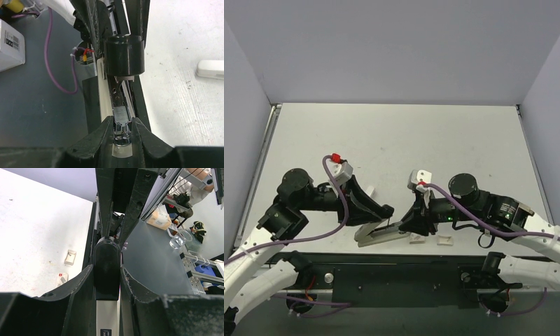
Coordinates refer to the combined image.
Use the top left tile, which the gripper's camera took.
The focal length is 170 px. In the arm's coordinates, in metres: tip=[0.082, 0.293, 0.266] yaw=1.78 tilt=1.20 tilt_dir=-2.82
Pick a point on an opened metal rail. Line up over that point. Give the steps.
Opened metal rail: at (119, 90)
Where the gripper would land: (122, 120)
Error right in the image ≈ 0.000 m
Error up in the image ≈ 0.027 m
Image right, in the arm's axes = (cos(yaw), sin(yaw)) = (cos(1.78), sin(1.78)) = (-0.208, 0.978)
Image up, in the arm's axes = (-sin(yaw), cos(yaw)) = (-0.978, -0.208)
Move = error right * image right + error up * image up = 0.000 * (-0.208, 0.978) + 0.027 * (-0.978, -0.208) = (-0.026, -0.006) m
Target = tip + move = (0.082, 0.293) + (-0.026, -0.006) = (0.056, 0.287) m
Distance to move = sqrt((-0.026)^2 + (-0.006)^2) = 0.027 m
Lined up to begin with (within 0.02 m)? 0.027 >= 0.02, so no
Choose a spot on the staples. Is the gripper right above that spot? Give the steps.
Staples: at (121, 113)
Where the gripper would land: (122, 120)
Error right in the image ≈ 0.001 m
Error up in the image ≈ 0.005 m
Image right, in the arm's axes = (cos(yaw), sin(yaw)) = (cos(1.78), sin(1.78)) = (-0.208, 0.978)
Image up, in the arm's axes = (-sin(yaw), cos(yaw)) = (-0.978, -0.208)
Move = error right * image right + error up * image up = 0.001 * (-0.208, 0.978) + 0.005 * (-0.978, -0.208) = (-0.005, 0.000) m
Target = tip + move = (0.082, 0.293) + (-0.005, 0.000) = (0.077, 0.293) m
Distance to move = sqrt((-0.005)^2 + 0.000^2) = 0.005 m
Lined up (within 0.02 m)? 0.005 < 0.02, so yes
